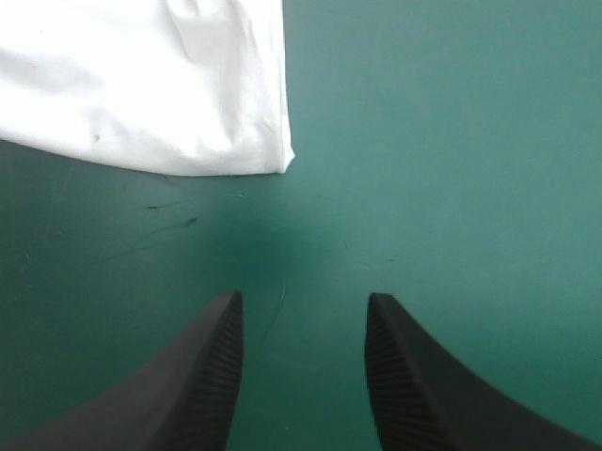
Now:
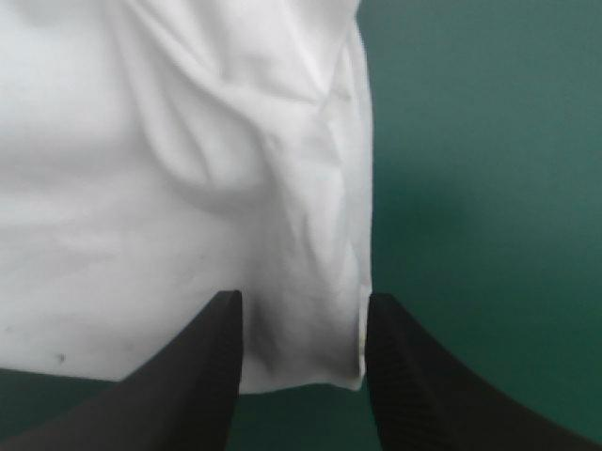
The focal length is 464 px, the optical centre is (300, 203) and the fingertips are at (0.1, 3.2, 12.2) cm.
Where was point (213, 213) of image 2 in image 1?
[199, 62]
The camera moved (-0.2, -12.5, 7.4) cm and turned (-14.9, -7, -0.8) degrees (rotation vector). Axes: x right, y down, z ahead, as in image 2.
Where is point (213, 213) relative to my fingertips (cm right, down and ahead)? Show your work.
In image 1: (199, 62)
Lens distortion: small
Corrected for the turn = (199, 62) rotated by (14.9, 7, 0.8) degrees = (252, -81)
Disparity in y = -81 - 213 = -294 px
Pixels from centre = -81 - 203 = -284 px
Depth = (focal length * move down - pixels from centre * move ahead) / disparity = (464 * (-12.5) - (-284) * 7.4) / (-294) = (-5800 - (-2101.6)) / (-294) = -3698.4 / (-294) = 12.6 cm
Right of the camera = (x - centre x) * depth / focal length = (213 - 300) * 12.6 / 464 = -2.4 cm
Down from the camera = (y - centre y) * depth / focal length = (213 - 203) * 12.6 / 464 = 0.3 cm
From the fingertips = (right, down, depth) - fingertips = (-2.4, 0.3, 12.6) - (0.1, 3.2, 12.2) = (-2.5, -2.9, 0.4) cm
Between the fingers? no
